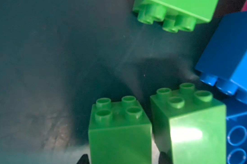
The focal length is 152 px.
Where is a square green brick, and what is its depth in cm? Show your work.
Location: (120, 129)
Edges: (90, 145), (151, 144)
Span in the image = √((151 − 90)² + (145 − 144)²) = 61 px
Actual span ≈ 3.0 cm
Depth = focal length × actual span / span in the image = 152 × 3.0 / 61 = 7.5 cm
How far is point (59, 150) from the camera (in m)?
0.11
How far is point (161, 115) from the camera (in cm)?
8.5
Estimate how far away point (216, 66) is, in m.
0.09
